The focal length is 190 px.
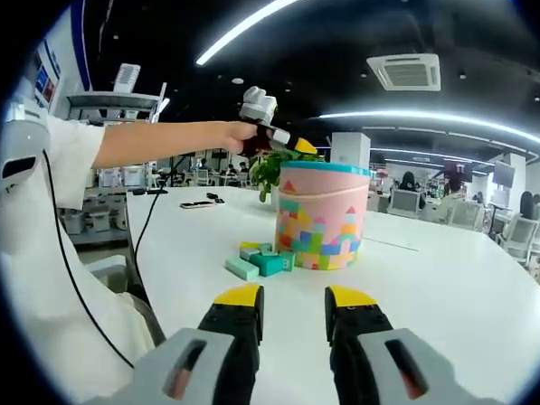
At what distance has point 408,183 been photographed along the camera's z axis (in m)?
2.270

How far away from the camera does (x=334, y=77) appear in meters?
2.495

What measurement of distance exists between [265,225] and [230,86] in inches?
144.86

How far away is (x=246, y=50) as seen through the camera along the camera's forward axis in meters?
2.090

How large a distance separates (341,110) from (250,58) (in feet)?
7.983

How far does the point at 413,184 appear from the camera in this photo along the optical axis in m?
2.216

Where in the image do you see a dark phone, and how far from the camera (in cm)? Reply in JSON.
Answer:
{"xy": [197, 205], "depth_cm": 85.1}

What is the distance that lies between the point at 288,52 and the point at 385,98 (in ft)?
6.514

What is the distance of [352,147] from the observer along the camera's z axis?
4.640 m

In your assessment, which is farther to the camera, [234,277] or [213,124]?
[213,124]

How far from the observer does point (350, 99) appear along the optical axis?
3143mm

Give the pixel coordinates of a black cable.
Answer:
[146, 224]

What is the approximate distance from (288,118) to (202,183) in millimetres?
3461

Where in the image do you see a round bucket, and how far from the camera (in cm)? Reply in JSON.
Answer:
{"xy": [317, 218], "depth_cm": 33.0}

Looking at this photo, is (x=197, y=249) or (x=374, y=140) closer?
(x=197, y=249)

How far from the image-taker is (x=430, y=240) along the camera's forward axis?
0.502m

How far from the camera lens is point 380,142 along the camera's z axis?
5076 millimetres

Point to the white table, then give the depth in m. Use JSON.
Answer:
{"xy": [435, 288], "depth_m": 0.222}

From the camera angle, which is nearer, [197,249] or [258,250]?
[258,250]

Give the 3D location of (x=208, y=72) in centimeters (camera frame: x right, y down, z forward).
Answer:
(-117.6, -233.5, 273.2)

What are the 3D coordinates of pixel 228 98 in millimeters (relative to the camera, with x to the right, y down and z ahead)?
(-1012, -2391, 3877)
